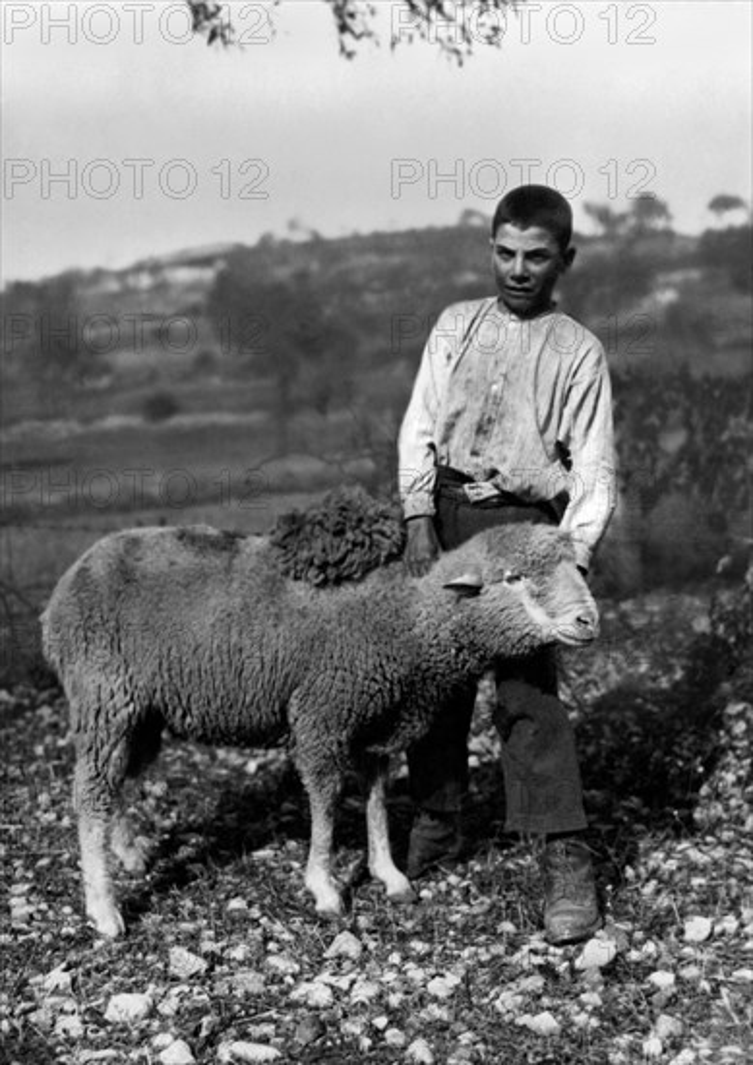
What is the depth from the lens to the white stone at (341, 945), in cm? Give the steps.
Opposite edges: (326, 950), (363, 950)
Physical size across the line of sight ≈ 12.5 cm
Size in the image = 363 − 326 = 37 px
Focal length ≈ 1500 px
Distance from the camera = focal length × physical size / size in the image = 1500 × 12.5 / 37 = 506.8 cm
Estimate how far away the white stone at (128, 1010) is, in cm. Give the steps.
Opposite edges: (106, 1007), (152, 1007)
Physical size across the line of sight ≈ 14.5 cm
Size in the image = 152 − 106 = 46 px
Distance from the camera = focal length × physical size / size in the image = 1500 × 14.5 / 46 = 472.8 cm
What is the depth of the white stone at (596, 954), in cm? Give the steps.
Opposite edges: (577, 957), (616, 956)
Physical size across the line of sight ≈ 13.0 cm
Size in the image = √((616 − 577)² + (957 − 956)²) = 39 px
Distance from the camera = focal length × physical size / size in the image = 1500 × 13.0 / 39 = 500.0 cm
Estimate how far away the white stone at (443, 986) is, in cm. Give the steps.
Opposite edges: (426, 983), (460, 983)
Physical size across the line of sight ≈ 10.9 cm
Size in the image = 460 − 426 = 34 px
Distance from the camera = focal length × physical size / size in the image = 1500 × 10.9 / 34 = 480.9 cm
